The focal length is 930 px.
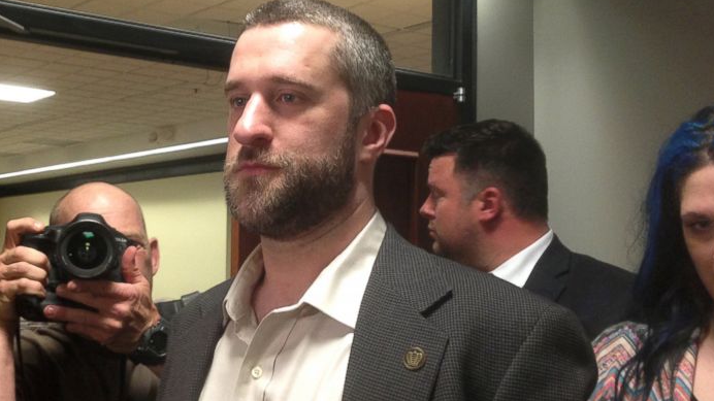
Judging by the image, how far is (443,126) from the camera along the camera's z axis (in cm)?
313

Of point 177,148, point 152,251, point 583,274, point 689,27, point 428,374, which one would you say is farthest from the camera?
point 177,148

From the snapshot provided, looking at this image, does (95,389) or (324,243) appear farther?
(95,389)

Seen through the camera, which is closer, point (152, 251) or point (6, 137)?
point (152, 251)

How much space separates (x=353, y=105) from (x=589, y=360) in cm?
41

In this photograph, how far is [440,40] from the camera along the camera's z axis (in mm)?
3227

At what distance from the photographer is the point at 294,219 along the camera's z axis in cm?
112

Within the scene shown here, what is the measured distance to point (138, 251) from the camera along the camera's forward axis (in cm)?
142

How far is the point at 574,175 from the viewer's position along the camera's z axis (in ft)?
10.6

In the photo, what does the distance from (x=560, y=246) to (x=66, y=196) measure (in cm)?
132

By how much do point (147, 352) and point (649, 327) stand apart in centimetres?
73

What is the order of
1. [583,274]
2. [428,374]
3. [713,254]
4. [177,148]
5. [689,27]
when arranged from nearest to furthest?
[428,374], [713,254], [583,274], [689,27], [177,148]

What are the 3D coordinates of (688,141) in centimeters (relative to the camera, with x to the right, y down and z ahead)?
(47, -8, 134)

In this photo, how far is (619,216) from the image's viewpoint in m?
3.07

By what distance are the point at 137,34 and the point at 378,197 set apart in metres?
0.95

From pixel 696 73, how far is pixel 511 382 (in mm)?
2084

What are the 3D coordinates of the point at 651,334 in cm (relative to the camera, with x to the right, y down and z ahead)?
(42, 19, 136)

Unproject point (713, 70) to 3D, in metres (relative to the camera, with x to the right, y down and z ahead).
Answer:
(1.04, -0.38, 2.79)

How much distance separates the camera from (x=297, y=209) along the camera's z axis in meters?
1.11

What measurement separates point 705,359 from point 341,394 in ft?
1.81

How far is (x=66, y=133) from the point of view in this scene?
34.5 feet

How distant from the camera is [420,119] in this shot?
3077 millimetres

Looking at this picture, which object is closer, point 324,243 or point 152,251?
point 324,243
